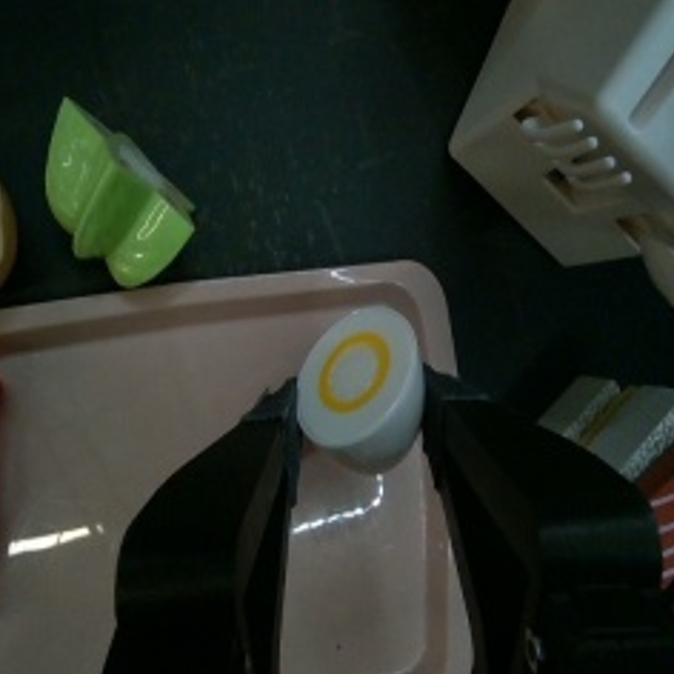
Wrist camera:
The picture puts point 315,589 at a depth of 178 mm.
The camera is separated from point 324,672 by 177 mm.
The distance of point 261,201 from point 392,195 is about 54 mm.
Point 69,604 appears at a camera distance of 152 mm.
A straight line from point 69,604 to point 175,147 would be 125 mm long.
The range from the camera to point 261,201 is 170 mm.
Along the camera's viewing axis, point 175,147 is 163 mm out.
